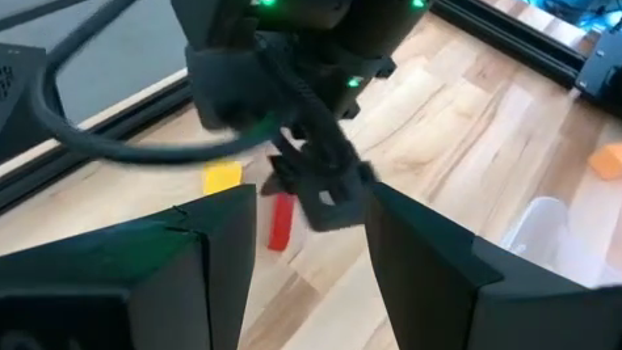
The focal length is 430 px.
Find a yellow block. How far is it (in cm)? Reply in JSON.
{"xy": [218, 176], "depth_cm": 38.1}
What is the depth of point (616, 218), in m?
0.439
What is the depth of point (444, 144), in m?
0.469
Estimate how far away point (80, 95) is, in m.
1.549
